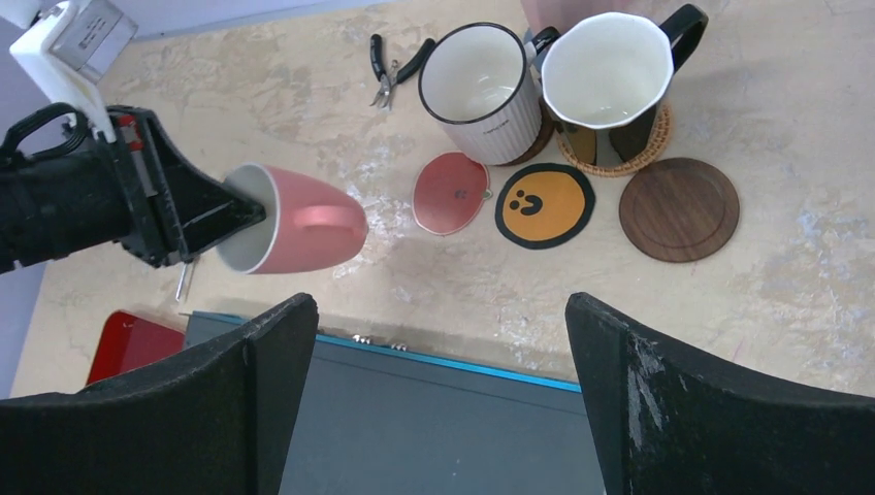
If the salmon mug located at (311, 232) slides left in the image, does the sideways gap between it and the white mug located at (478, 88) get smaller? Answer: no
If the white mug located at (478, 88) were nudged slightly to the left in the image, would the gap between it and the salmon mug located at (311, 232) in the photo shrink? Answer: yes
